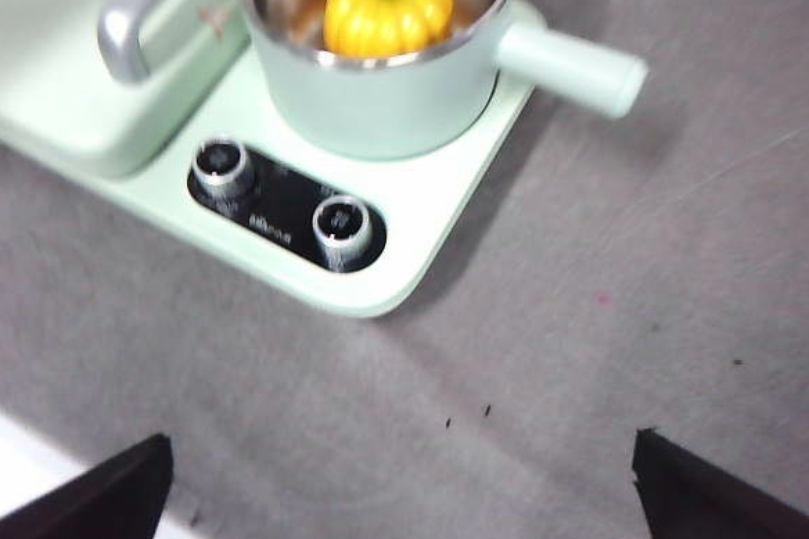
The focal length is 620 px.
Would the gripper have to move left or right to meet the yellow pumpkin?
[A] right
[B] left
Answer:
B
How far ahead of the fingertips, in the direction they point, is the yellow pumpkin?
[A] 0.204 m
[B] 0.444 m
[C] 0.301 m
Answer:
C
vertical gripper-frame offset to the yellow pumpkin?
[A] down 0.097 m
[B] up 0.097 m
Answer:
B
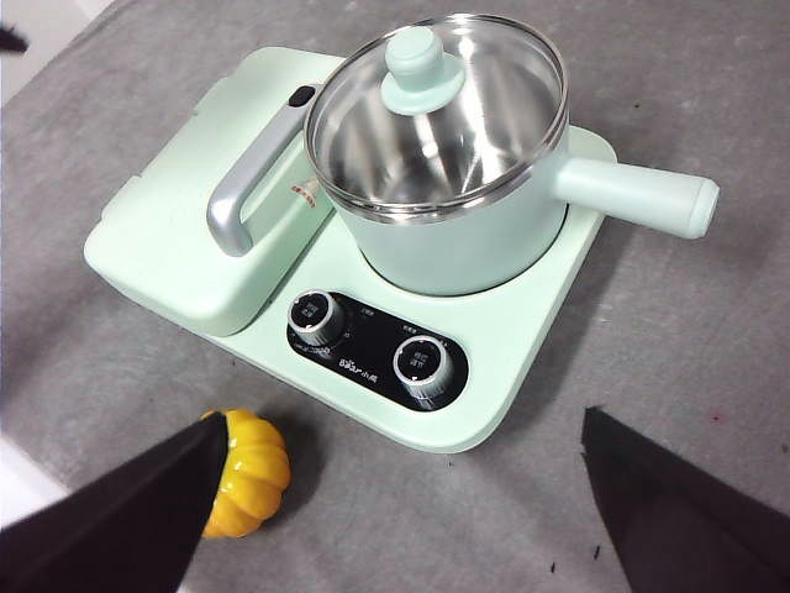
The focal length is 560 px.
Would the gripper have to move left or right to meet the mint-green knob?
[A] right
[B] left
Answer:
A
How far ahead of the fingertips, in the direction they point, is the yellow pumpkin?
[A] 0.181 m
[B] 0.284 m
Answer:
A
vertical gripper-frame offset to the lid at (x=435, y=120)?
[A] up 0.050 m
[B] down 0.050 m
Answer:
A
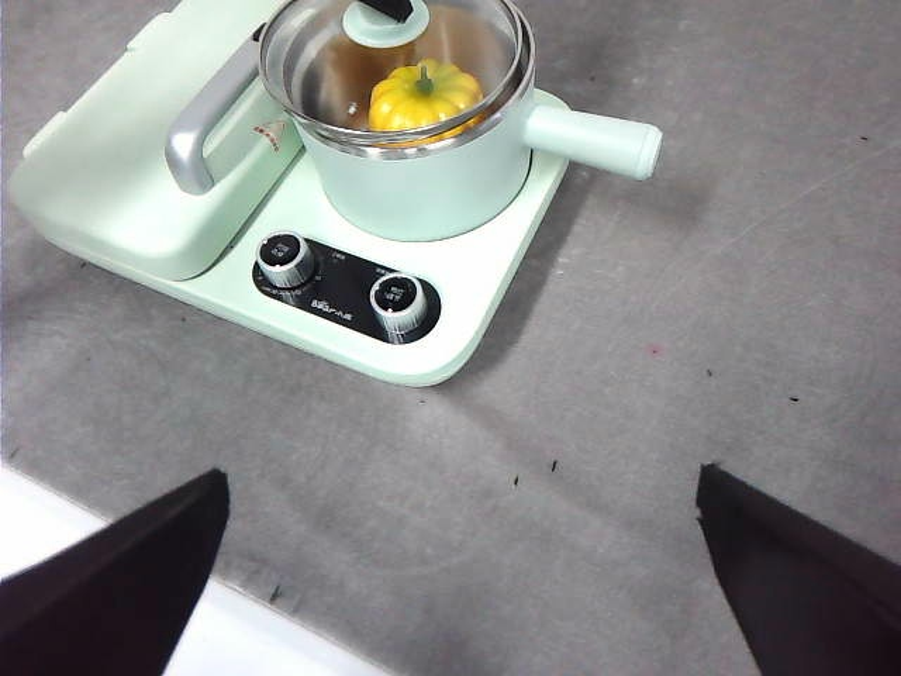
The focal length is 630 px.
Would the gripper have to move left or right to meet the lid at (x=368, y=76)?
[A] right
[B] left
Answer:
B
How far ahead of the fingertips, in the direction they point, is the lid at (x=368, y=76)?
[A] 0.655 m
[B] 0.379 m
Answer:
B
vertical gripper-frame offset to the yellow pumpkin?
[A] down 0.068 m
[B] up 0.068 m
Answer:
B
